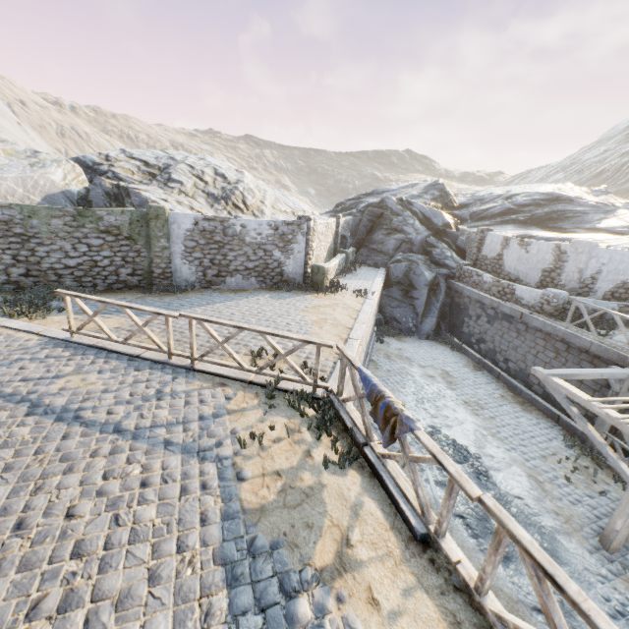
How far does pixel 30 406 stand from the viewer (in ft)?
18.1

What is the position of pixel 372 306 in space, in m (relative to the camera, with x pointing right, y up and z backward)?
(2.38, 0.34, -12.82)

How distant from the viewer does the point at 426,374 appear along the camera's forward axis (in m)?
14.6

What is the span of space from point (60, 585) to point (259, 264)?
11.6m

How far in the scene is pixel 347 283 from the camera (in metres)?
16.3

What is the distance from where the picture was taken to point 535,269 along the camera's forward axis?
48.7 feet

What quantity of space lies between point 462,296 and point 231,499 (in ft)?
57.4

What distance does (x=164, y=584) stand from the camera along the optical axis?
3.18 metres

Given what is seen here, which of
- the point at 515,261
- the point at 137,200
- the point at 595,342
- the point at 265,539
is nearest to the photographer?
the point at 265,539

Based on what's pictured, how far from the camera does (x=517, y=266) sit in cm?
1586

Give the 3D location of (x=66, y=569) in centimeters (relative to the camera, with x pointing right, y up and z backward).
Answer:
(-255, -262, -324)

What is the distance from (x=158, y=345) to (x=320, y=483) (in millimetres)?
4948

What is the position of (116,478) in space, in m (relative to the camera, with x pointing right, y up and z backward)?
(-2.71, -2.24, -4.30)

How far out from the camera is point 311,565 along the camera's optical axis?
11.3 feet

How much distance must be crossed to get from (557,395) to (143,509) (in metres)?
9.93

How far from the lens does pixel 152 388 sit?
20.7ft

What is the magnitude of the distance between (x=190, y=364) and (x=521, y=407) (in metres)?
12.7

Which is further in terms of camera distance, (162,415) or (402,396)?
(402,396)

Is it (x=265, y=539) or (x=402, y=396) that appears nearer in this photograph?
(x=265, y=539)

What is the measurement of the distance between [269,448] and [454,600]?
2.92m

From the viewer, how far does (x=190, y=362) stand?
7297 mm

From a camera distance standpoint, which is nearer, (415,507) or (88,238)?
(415,507)

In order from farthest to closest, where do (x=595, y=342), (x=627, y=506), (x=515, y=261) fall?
(x=515, y=261)
(x=595, y=342)
(x=627, y=506)
